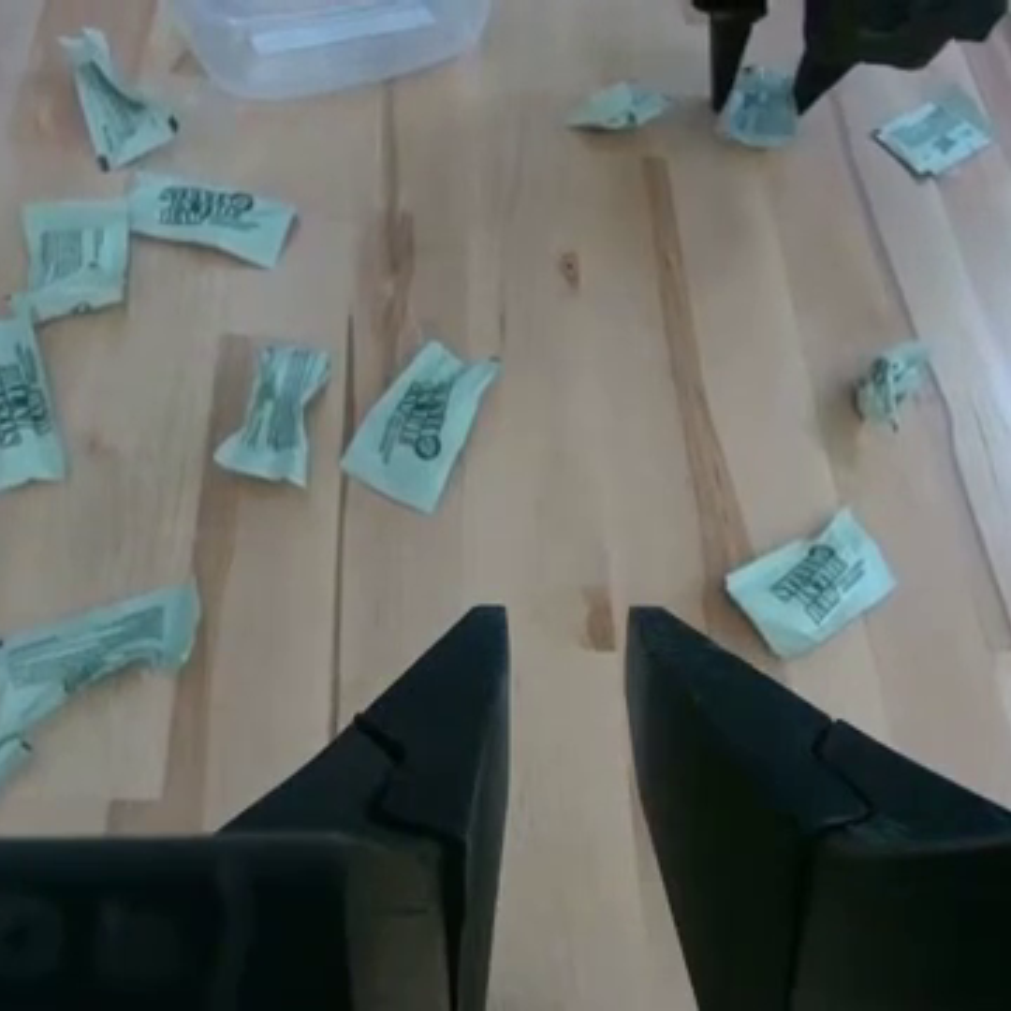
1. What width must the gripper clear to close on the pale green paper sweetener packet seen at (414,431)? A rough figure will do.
approx. 3 cm
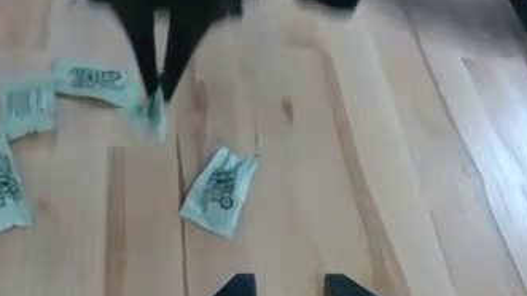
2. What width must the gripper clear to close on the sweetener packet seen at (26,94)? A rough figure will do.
approx. 3 cm
